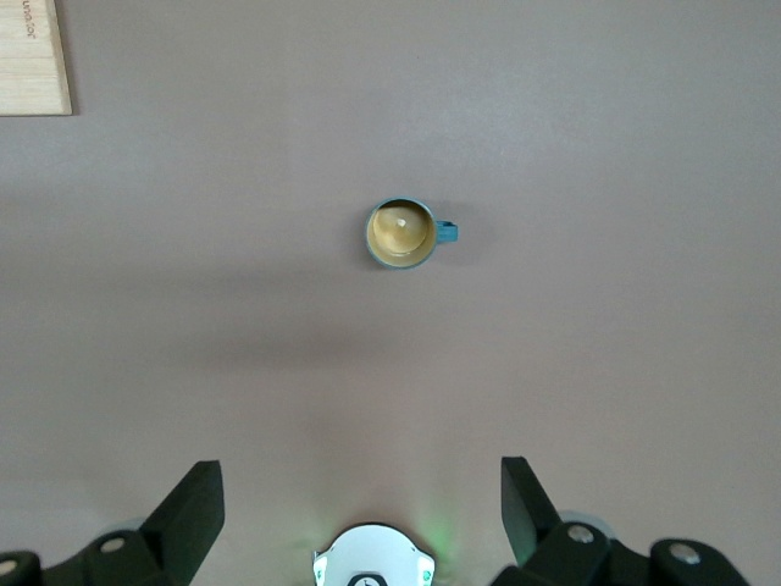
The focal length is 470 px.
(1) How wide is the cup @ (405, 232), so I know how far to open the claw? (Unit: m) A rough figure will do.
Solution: 0.09
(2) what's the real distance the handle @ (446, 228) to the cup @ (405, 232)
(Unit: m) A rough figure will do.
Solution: 0.06
